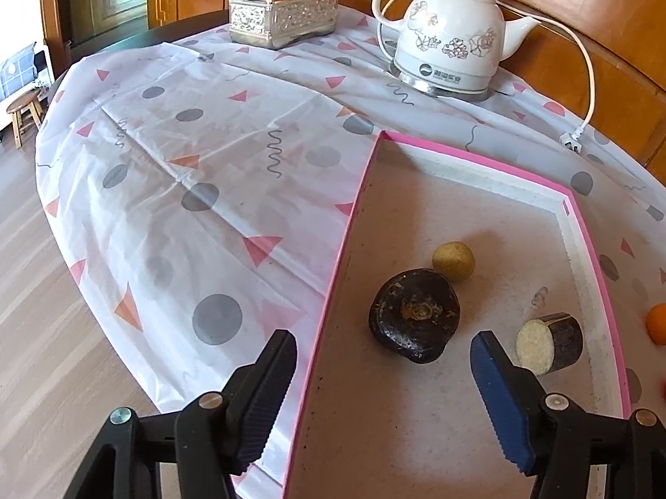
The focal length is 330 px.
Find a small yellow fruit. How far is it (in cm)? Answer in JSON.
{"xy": [452, 258], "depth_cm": 19.8}
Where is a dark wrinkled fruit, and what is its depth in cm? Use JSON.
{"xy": [416, 308], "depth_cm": 16.5}
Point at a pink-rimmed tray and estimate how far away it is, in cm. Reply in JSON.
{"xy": [401, 477], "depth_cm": 13.1}
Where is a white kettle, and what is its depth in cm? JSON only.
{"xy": [454, 33], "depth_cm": 33.9}
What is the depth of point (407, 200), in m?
0.250
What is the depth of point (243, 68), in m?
0.367
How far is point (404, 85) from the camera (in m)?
0.387
